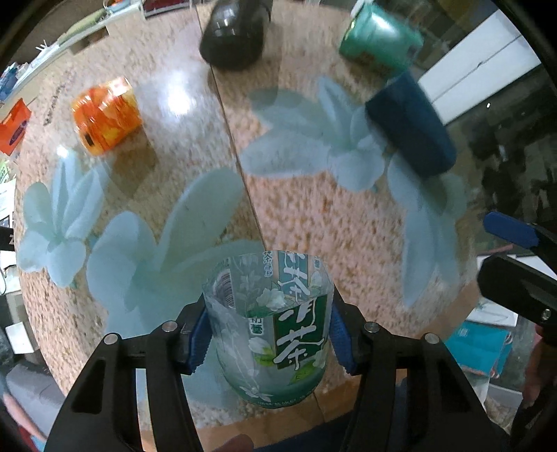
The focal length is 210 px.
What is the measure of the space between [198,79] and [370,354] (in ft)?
0.885

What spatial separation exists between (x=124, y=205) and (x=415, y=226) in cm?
30.3

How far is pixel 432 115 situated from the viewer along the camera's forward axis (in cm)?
15.9

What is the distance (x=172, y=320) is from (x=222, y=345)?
93 mm

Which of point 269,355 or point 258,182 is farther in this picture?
point 258,182

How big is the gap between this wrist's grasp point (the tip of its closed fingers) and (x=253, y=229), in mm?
60

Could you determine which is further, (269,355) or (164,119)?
(164,119)

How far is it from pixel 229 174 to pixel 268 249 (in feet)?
0.238

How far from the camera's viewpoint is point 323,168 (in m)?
0.194

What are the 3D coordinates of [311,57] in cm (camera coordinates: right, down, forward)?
(5.0, -23.4, 21.3)

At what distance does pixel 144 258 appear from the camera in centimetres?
15.5

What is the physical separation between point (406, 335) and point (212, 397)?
0.222 meters

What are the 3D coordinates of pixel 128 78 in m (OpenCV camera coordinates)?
(-0.181, -0.189, 0.165)

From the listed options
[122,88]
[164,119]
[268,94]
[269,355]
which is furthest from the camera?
[268,94]

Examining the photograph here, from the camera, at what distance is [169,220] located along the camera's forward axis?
163 mm

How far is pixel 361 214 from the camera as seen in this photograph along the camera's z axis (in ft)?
0.643

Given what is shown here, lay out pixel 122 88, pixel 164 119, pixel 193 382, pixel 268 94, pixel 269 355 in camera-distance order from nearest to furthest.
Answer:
pixel 269 355, pixel 122 88, pixel 193 382, pixel 164 119, pixel 268 94

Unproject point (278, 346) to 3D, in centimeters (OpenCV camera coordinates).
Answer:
(0.2, 4.6, 7.7)

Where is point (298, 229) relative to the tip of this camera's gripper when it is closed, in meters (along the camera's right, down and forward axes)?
(0.021, -0.036, 0.052)

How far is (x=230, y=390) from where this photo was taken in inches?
6.09

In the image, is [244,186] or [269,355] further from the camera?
[244,186]

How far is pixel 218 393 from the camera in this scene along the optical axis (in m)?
0.152

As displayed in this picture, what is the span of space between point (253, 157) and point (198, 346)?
0.156 metres

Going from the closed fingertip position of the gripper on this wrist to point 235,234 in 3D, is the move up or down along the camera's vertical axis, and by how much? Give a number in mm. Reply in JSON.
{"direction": "up", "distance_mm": 32}

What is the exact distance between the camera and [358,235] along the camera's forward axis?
0.193 meters

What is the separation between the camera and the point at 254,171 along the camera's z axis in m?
0.181

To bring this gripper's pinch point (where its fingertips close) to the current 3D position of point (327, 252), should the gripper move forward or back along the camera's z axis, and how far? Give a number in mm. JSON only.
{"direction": "forward", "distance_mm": 55}
